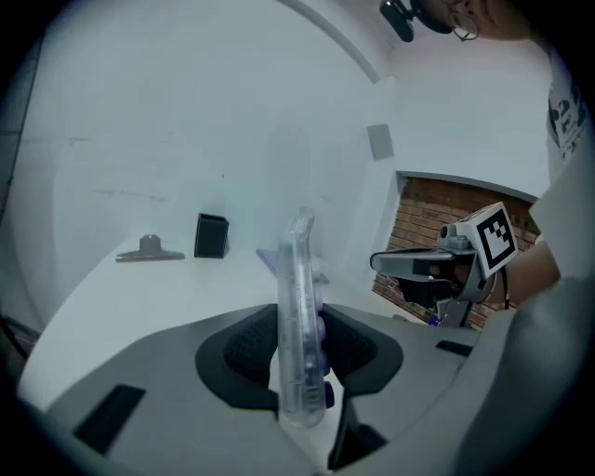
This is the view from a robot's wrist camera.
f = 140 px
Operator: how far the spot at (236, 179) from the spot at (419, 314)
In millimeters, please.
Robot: 1298 millimeters.
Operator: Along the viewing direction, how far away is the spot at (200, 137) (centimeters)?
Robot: 33.7 centimeters.
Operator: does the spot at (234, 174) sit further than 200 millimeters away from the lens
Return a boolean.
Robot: True
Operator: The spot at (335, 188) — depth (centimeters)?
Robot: 73.5 centimeters.
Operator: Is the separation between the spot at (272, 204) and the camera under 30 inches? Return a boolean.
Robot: True
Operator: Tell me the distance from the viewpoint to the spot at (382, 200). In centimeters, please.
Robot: 82.1 centimeters.
